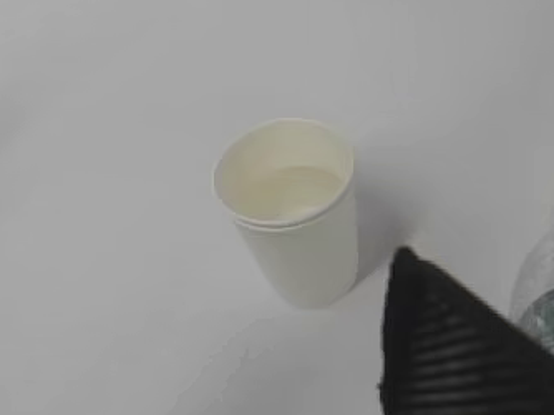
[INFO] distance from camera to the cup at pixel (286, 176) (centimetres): 46.2
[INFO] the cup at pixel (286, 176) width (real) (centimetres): 6.4
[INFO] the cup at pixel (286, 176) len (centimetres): 10.4
